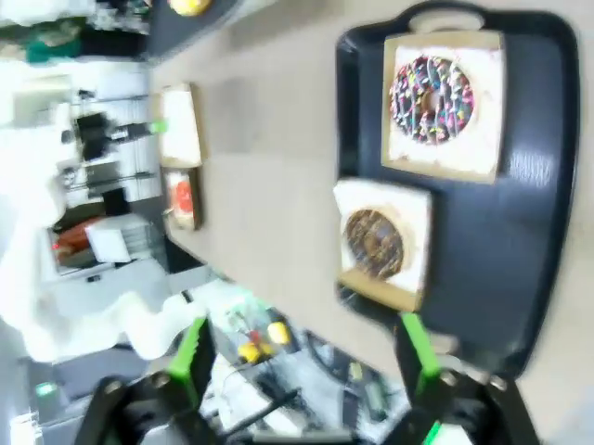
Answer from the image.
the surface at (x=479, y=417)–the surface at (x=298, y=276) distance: 52.2cm
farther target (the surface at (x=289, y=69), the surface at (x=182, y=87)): The surface at (x=182, y=87)
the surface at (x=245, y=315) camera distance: 107.1cm
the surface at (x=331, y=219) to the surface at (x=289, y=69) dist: 24.5cm
